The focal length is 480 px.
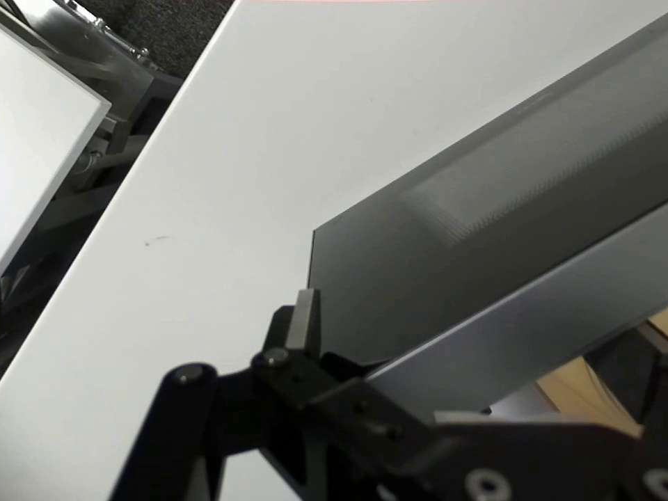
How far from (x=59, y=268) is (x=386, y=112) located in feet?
3.804

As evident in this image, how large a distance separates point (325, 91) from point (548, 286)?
0.868ft

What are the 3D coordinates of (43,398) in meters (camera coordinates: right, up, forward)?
(-0.243, -0.124, 0.411)

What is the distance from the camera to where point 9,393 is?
1.344 ft

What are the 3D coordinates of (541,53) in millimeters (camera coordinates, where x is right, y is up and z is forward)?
(155, 146, 348)

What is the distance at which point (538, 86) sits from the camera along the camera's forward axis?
354mm

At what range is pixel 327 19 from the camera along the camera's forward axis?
0.340 meters

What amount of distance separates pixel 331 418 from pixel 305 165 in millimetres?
294

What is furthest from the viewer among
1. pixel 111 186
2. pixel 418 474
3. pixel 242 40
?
pixel 111 186

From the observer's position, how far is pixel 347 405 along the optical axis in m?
0.091

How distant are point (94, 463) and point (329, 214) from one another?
0.990 feet

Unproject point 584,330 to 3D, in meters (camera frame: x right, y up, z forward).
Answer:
(0.071, -0.023, 0.132)

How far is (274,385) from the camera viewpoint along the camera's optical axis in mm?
107

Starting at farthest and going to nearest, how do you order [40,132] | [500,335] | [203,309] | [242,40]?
1. [40,132]
2. [203,309]
3. [242,40]
4. [500,335]

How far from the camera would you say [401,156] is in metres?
0.364

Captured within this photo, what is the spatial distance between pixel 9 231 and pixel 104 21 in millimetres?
856

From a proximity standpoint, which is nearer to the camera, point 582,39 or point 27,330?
point 582,39

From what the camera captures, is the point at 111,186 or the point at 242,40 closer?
the point at 242,40

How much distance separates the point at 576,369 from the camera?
353 mm

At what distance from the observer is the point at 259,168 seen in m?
0.365

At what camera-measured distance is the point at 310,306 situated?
0.148m

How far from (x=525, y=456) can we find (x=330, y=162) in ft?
0.998

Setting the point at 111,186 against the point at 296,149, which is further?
the point at 111,186
